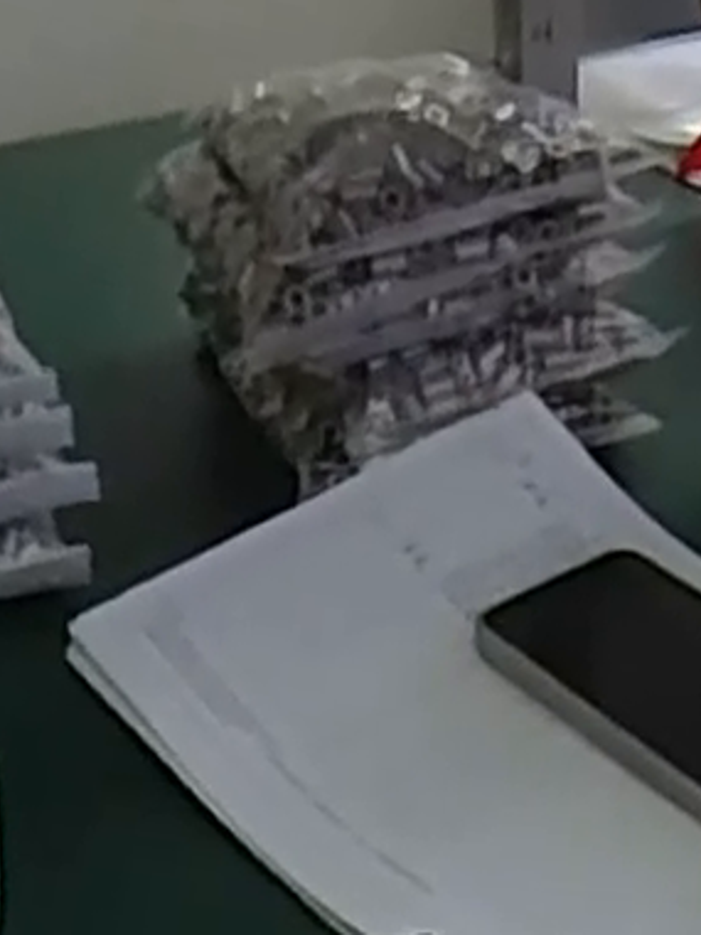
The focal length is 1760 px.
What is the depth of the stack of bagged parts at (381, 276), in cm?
76.4
